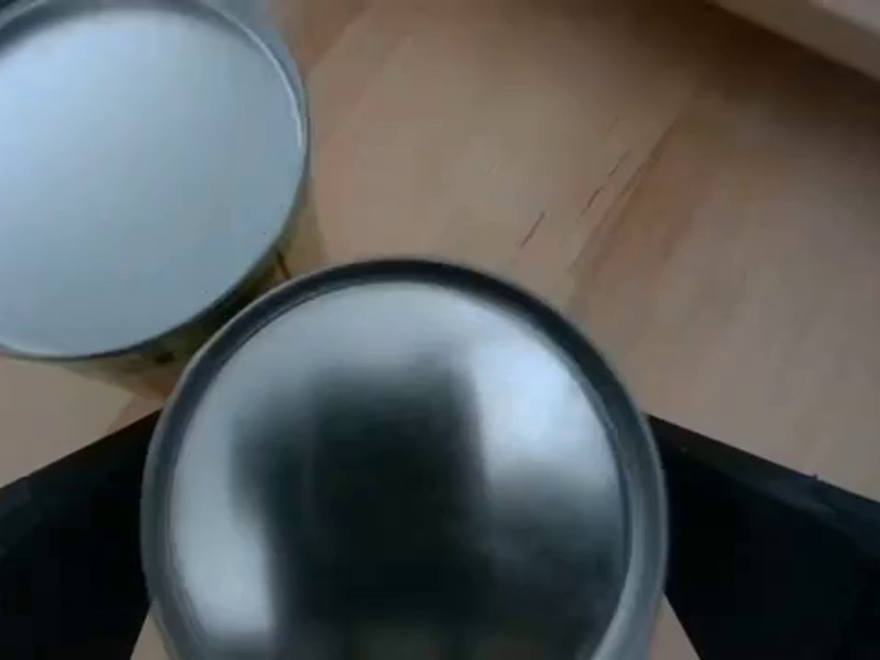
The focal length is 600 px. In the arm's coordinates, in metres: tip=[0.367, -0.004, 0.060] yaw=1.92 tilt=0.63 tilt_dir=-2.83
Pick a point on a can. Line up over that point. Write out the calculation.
Can: at (83, 136)
Spot straight below the gripper: (412, 438)
Error right in the image ≈ -0.050 m
Error up in the image ≈ 0.038 m
Image right, in the arm's axes = (cos(yaw), sin(yaw)) = (cos(1.92), sin(1.92)) = (-0.342, 0.940)
Image up, in the arm's axes = (-sin(yaw), cos(yaw)) = (-0.940, -0.342)
Move = error right × image right + error up × image up = -0.050 × (-0.342, 0.940) + 0.038 × (-0.940, -0.342) = (-0.019, -0.060) m
New position = tip + move = (0.367, -0.004) + (-0.019, -0.060) = (0.348, -0.064) m
Distance to move = √((-0.019)² + (-0.060)²) = 0.063 m
Lined up to begin with (within 0.02 m)? 0.063 ≥ 0.02, so no
